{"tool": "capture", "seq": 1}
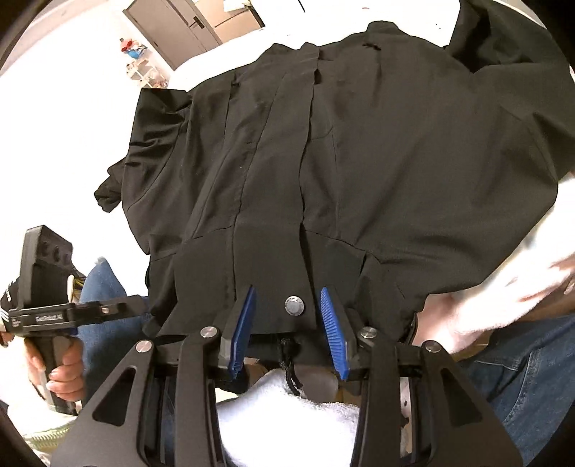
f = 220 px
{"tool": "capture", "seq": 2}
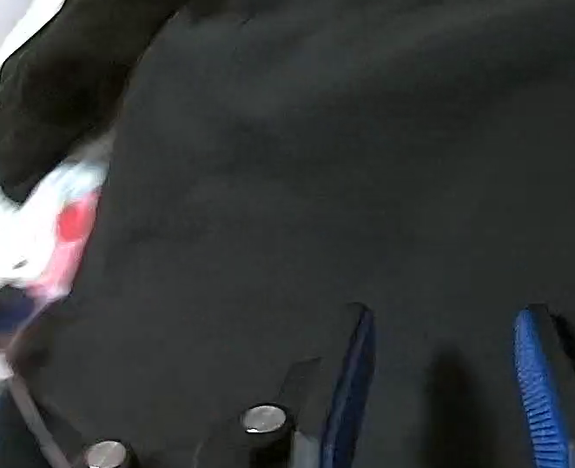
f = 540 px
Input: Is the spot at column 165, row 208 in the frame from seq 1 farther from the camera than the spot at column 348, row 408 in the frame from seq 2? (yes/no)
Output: yes
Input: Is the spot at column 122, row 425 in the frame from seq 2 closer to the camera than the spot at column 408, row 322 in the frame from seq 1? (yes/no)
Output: no
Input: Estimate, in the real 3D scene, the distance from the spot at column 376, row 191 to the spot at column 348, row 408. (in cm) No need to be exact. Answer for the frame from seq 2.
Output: approx. 9 cm
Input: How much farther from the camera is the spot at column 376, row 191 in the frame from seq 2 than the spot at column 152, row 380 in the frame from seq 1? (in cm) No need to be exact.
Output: 11 cm
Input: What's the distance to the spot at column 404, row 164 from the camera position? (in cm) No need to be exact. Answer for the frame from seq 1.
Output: approx. 16 cm
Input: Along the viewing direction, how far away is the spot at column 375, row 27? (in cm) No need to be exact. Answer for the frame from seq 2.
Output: approx. 18 cm
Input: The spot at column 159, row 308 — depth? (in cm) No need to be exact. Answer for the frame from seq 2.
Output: approx. 22 cm
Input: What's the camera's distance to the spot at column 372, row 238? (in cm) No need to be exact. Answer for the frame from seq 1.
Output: approx. 16 cm
